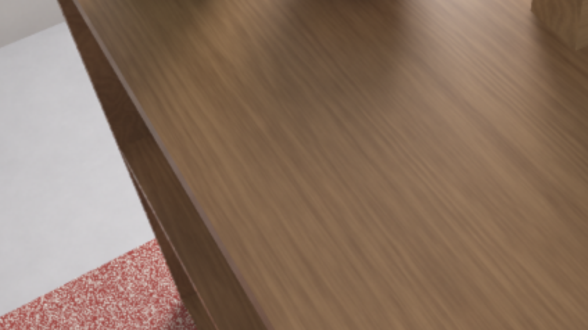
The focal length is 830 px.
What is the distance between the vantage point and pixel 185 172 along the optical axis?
35.6 cm

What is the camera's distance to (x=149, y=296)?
872 mm

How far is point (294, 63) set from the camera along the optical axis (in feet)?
1.309

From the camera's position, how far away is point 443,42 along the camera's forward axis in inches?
15.59

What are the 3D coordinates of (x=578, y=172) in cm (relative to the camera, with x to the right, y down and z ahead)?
(11.5, 0.3, 32.6)

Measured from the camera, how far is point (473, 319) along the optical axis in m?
0.284

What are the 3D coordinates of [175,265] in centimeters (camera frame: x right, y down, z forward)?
(-11.3, 9.7, 80.8)

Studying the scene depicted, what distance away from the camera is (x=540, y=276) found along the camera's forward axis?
293mm

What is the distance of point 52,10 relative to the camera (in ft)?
8.516

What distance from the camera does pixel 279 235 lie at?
1.064 ft

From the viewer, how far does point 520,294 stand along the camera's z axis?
0.289 m
